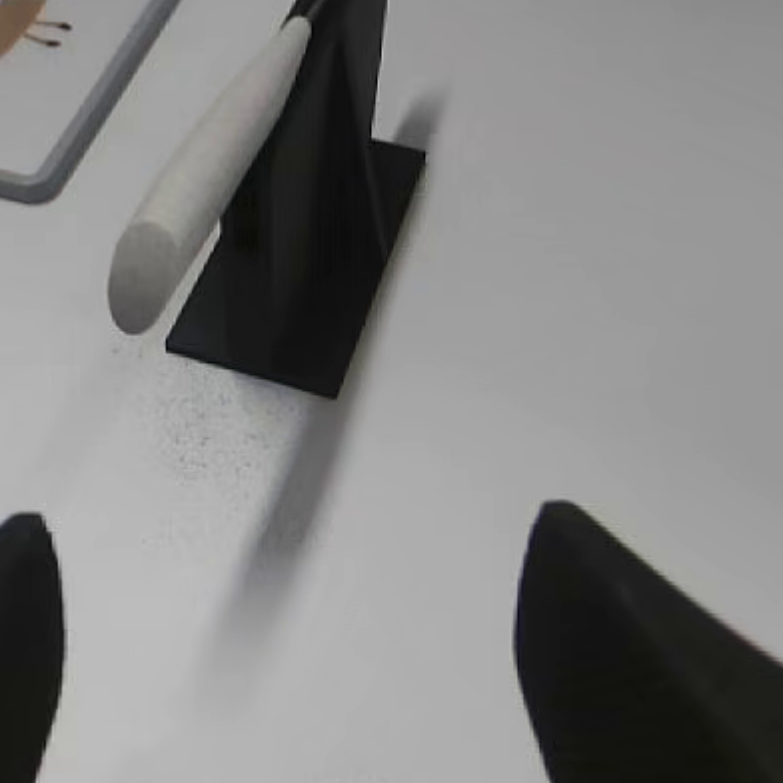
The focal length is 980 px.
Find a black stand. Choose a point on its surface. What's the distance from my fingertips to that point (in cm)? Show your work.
Where the fingertips would meet: pixel (296, 590), depth ≈ 12.1 cm
Black stand: pixel (286, 290), depth ≈ 39.4 cm
Forward = object depth - fingertip depth = 39.4 - 12.1 = 27.3 cm
Right of the fingertips ≈ -0.6 cm
Down from the fingertips ≈ -6.3 cm
Straight-line distance = √(forward² + right² + down²) = √(27.3² + (-0.6)² + (-6.3)²) = 28.0 cm
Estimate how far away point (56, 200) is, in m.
0.471
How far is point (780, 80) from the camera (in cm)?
52.9
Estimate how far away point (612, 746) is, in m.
0.094
